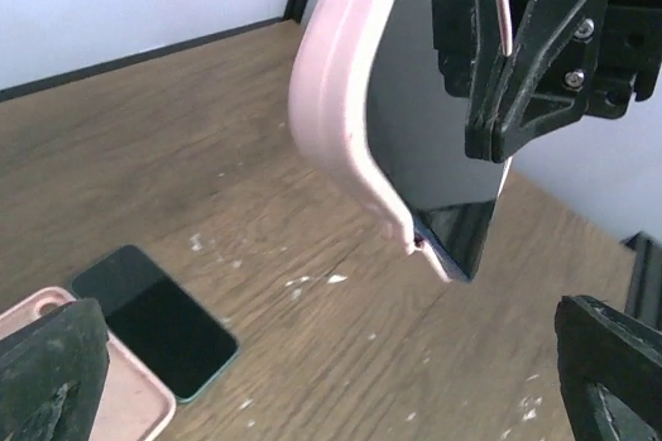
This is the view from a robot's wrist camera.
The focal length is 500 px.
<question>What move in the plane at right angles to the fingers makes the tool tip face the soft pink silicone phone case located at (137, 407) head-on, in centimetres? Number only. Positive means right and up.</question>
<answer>-14.3, -26.2</answer>
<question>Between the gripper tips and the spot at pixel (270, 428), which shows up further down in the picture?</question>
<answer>The spot at pixel (270, 428)</answer>
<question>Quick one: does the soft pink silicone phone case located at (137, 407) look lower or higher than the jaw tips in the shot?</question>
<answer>Lower</answer>
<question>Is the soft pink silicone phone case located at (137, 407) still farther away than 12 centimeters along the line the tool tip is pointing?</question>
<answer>Yes</answer>
